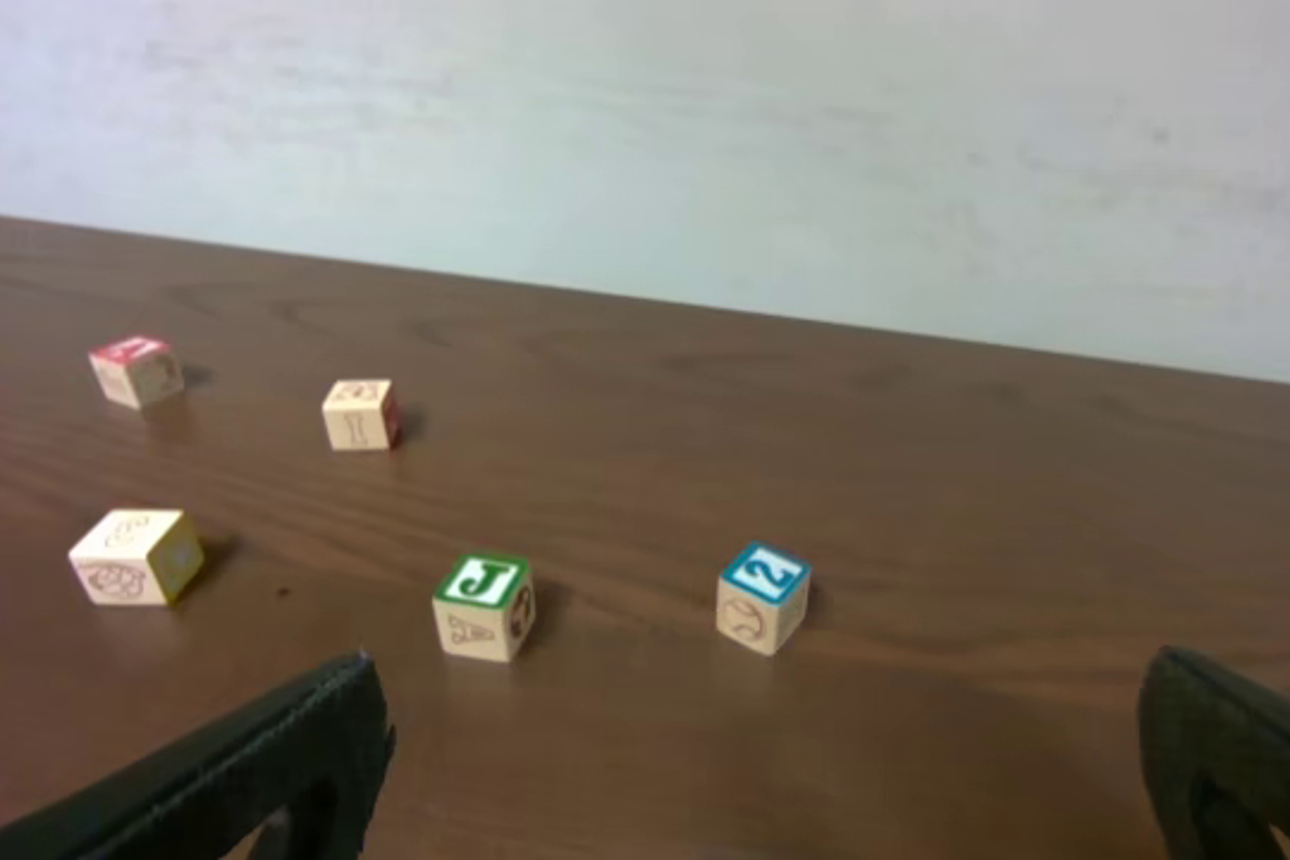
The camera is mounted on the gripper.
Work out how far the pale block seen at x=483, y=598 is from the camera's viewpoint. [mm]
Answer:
It's about 305 mm away.
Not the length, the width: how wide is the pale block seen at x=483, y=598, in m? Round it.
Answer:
0.04 m wide.
